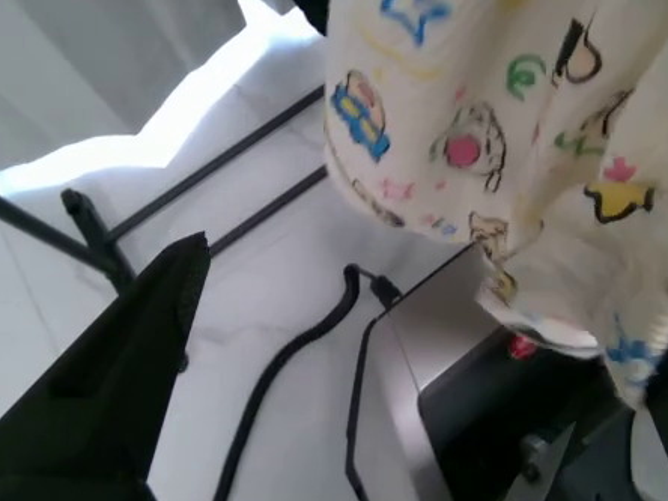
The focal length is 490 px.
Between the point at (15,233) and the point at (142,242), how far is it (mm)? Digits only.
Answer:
237
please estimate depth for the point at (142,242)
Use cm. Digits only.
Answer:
86.0
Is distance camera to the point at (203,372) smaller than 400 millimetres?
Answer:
no
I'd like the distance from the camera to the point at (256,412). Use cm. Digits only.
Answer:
74.6
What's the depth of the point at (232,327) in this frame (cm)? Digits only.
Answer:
79.4
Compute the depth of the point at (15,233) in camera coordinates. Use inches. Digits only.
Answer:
35.1
